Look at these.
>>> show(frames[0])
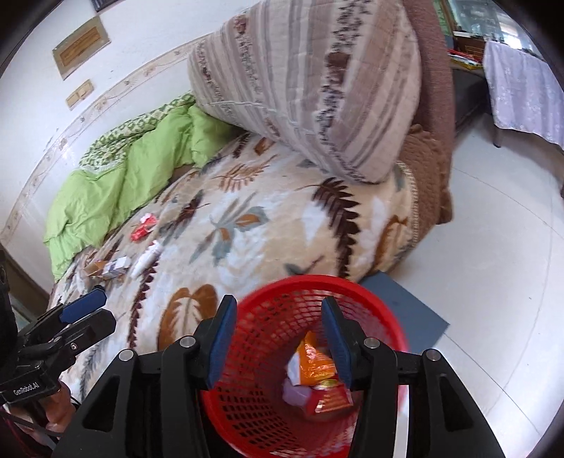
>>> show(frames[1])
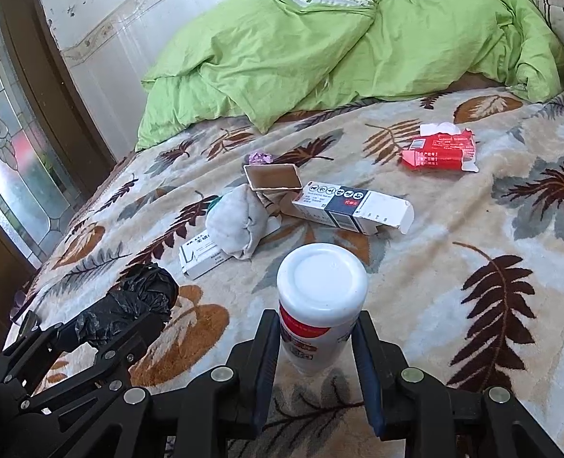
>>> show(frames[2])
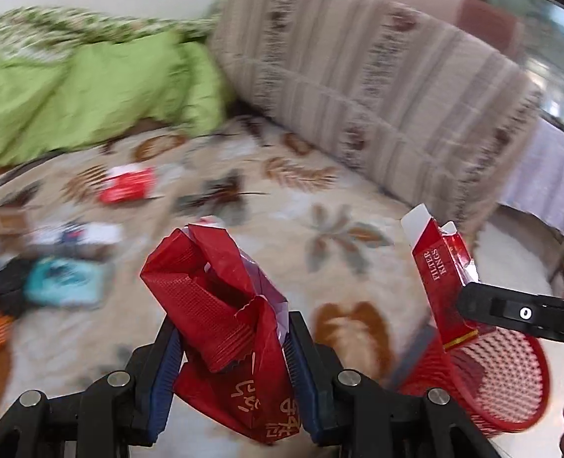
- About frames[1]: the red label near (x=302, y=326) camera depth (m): 0.092
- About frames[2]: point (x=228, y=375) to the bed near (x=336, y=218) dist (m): 0.374
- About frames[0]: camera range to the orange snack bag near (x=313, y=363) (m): 0.263
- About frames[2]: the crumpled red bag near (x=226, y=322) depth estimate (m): 0.093
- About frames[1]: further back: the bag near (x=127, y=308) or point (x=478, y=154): point (x=478, y=154)
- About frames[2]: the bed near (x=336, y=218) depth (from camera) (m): 0.450
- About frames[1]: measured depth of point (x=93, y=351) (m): 0.254
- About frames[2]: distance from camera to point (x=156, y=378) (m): 0.071
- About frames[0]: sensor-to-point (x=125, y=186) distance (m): 0.681
